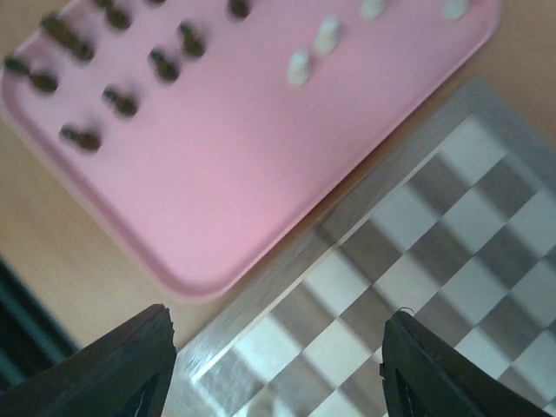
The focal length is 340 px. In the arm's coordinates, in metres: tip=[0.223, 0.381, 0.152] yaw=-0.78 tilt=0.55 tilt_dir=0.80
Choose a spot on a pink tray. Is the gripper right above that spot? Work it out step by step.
Pink tray: pixel (228, 152)
Going straight down, the gripper lands at: (284, 281)
Offset right in the image ~ -0.040 m
Offset up in the image ~ 0.087 m
Image right, in the arm's axes = (cos(yaw), sin(yaw)) = (cos(-0.78), sin(-0.78)) = (0.711, -0.703)
Image up, in the arm's axes = (-sin(yaw), cos(yaw)) = (0.703, 0.711)
Move = offset right * image right + offset up * image up = -0.040 * (0.711, -0.703) + 0.087 * (0.703, 0.711) = (0.033, 0.090) m
Target = tip + move = (0.223, 0.381) + (0.033, 0.090) = (0.256, 0.471) m
Distance to move = sqrt(0.033**2 + 0.090**2) = 0.096 m
Lined up (within 0.02 m)? 0.096 >= 0.02, so no
